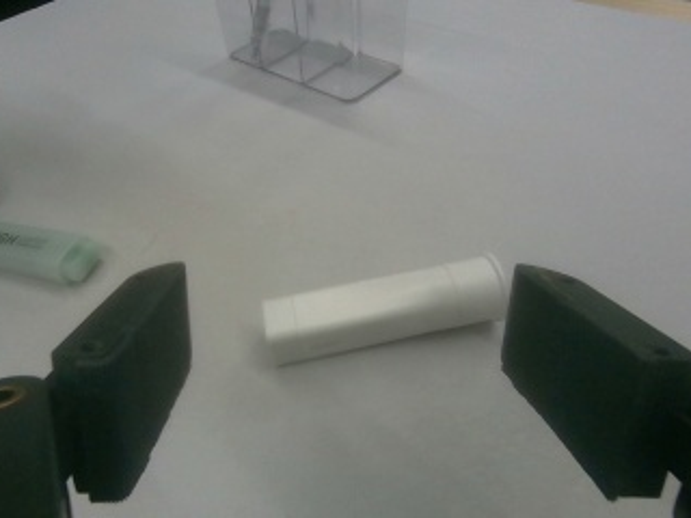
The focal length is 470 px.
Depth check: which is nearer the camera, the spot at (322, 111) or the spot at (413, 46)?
the spot at (322, 111)
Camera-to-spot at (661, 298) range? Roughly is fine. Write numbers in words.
one hundred ninety-seven millimetres
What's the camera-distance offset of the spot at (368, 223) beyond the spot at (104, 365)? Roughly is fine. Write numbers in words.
one hundred sixty-eight millimetres
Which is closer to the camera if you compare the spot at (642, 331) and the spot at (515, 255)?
the spot at (642, 331)
